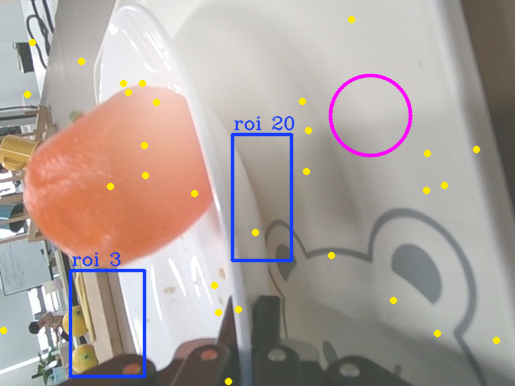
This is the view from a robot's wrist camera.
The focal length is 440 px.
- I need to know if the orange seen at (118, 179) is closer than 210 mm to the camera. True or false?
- true
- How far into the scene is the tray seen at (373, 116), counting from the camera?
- 114 mm
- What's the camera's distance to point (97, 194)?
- 144 mm
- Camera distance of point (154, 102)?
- 151 mm
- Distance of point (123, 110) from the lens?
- 147 mm
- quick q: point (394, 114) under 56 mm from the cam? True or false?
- false
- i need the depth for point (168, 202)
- 145 mm
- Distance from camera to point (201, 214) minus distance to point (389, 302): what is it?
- 33 mm
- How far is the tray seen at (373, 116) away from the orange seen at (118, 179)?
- 81 mm
